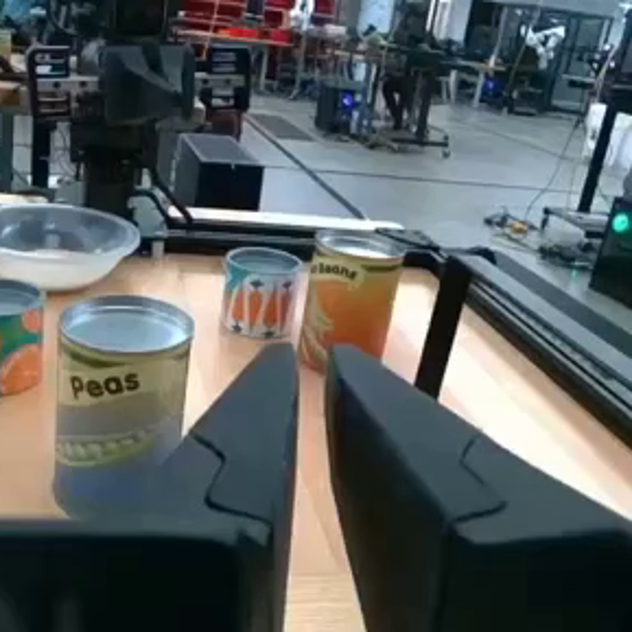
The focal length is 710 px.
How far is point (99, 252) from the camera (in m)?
0.658
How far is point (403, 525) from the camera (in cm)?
7.3
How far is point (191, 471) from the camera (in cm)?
6.7
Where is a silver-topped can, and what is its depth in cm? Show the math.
Pixel: (123, 333)
Opposite edges: (58, 403), (183, 408)
Span in the image = sqrt((183 - 58)^2 + (408 - 403)^2) = 125 px
True span: about 6.0 cm
Distance from the camera = focal length * true span / span in the image = 710 * 6.0 / 125 = 34.1 cm
